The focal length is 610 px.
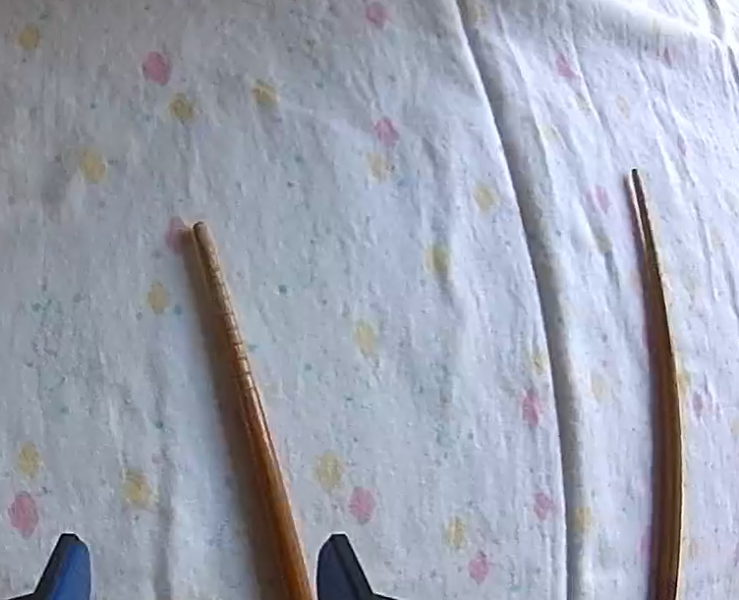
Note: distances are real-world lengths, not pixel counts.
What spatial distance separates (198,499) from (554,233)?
5.33 inches

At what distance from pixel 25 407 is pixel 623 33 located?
0.861 ft

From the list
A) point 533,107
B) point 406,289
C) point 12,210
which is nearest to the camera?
point 12,210

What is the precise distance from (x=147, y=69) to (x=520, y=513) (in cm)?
16.6

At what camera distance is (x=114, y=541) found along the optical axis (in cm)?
12.8

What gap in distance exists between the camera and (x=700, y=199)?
0.754 feet

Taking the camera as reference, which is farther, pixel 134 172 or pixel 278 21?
pixel 278 21

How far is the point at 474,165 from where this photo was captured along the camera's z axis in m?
0.184

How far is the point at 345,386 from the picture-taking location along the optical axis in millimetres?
157

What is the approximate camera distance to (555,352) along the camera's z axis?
183mm

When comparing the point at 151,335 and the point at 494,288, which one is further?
the point at 494,288

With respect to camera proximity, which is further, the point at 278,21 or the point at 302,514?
the point at 278,21

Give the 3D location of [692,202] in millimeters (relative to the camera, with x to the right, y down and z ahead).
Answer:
(138, -45, 227)

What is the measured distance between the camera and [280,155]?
0.531ft

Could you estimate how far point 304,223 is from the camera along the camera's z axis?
16.1 cm

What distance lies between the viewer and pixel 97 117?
146mm

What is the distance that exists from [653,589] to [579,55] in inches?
7.78

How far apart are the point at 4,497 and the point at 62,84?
112 mm

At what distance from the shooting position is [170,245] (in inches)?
5.77

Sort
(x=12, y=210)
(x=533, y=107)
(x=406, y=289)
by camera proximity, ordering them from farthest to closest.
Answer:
(x=533, y=107) > (x=406, y=289) > (x=12, y=210)

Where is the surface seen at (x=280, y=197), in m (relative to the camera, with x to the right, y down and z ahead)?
(-0.023, -0.027, 0.160)

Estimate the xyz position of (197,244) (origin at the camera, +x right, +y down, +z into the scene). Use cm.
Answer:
(-4.3, -1.5, 14.8)
